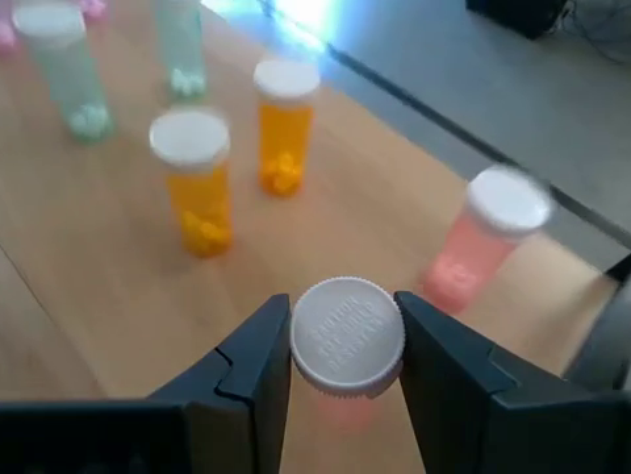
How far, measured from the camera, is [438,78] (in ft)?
6.526

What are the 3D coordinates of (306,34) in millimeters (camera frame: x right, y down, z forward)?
(-43, -983, 2066)

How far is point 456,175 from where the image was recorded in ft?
0.761

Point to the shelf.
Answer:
[21,278]

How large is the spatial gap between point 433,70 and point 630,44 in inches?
49.69

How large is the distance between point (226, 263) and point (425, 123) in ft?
5.749

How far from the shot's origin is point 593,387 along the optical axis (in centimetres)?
13.7

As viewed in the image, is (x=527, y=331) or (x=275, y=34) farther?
(x=275, y=34)

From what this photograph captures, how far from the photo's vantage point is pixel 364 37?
6.937 ft

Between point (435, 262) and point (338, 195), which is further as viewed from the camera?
point (338, 195)

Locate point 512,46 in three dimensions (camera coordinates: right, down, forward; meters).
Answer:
(1.020, -0.988, 2.222)

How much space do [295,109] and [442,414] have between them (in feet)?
0.419

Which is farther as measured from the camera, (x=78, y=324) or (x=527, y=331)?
(x=527, y=331)

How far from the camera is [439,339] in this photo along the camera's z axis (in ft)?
0.258

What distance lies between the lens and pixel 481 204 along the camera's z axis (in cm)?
14.0

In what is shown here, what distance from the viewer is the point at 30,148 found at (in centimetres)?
21.1

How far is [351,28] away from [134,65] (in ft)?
7.031

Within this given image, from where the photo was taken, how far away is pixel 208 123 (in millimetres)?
147
